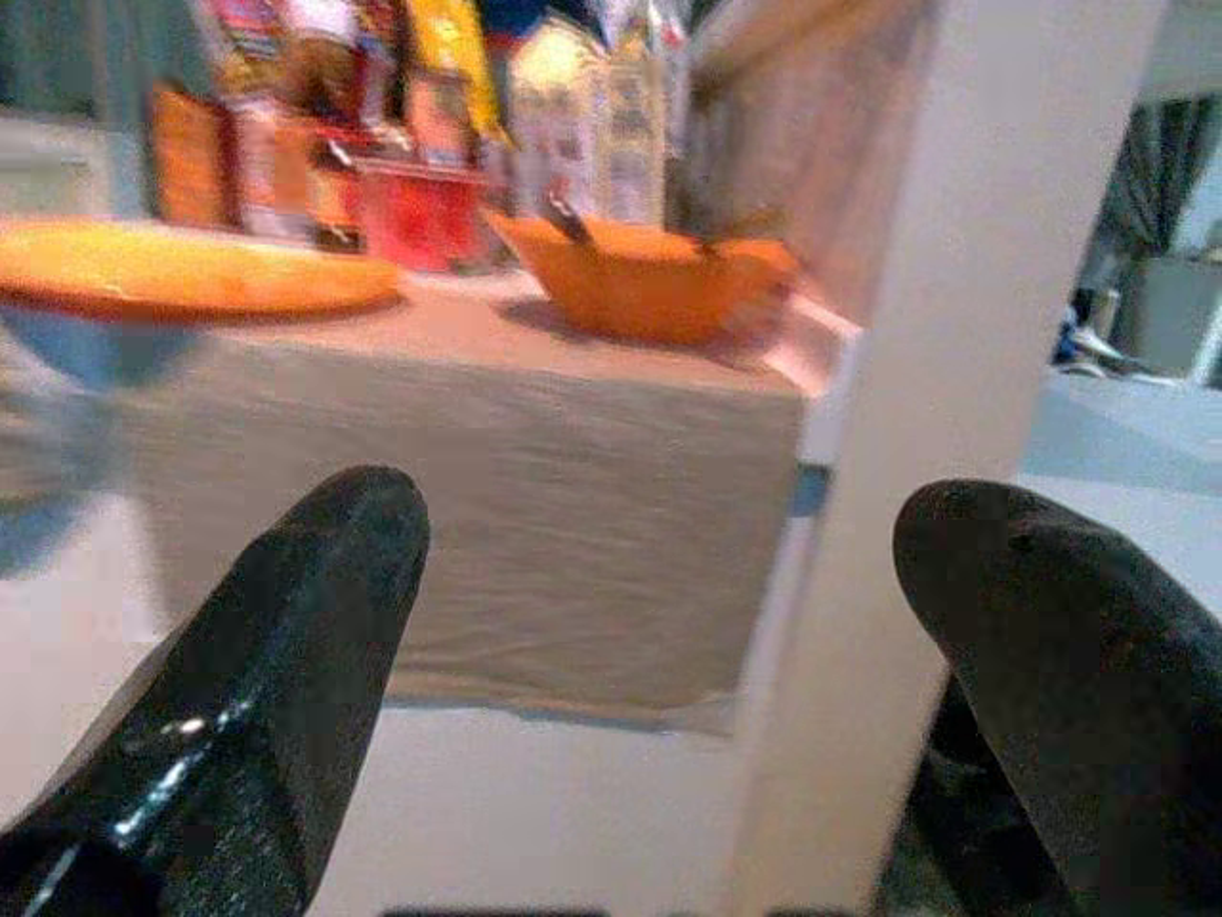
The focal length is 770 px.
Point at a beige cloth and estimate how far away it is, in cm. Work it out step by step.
Position in the image: (604, 482)
Edge pixels: (130, 399), (764, 583)
Size in the image = √((764 - 130)² + (583 - 399)²) = 660 px
Real size ≈ 32.6 cm
Depth = focal length · real size / size in the image = 770 · 32.6 / 660 = 38.0 cm
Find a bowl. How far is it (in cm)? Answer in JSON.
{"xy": [625, 291], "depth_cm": 41.7}
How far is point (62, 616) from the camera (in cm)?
41.8
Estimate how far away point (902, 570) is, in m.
0.102
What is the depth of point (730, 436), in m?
0.378
